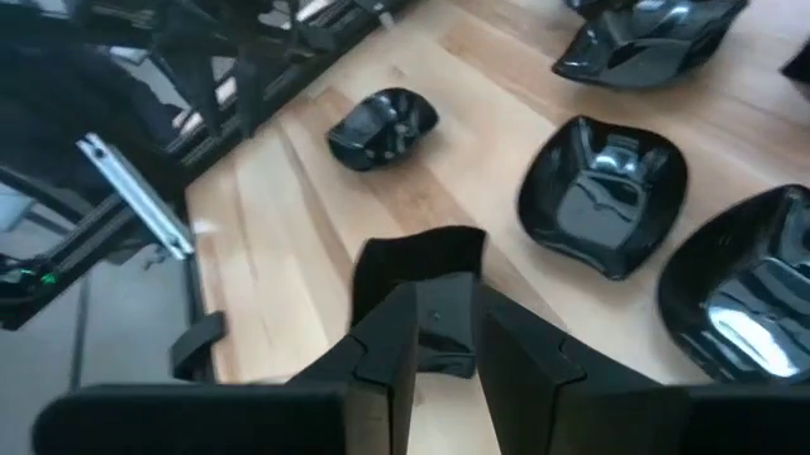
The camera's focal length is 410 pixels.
Question: compared to the black plate located at 603,191, is the black dish located at 372,138 farther from or closer to the camera?
Answer: farther

Question: With respect to the black dish located at 372,138, is the black plate located at 603,191 on the right or the left as seen in the photo?
Answer: right

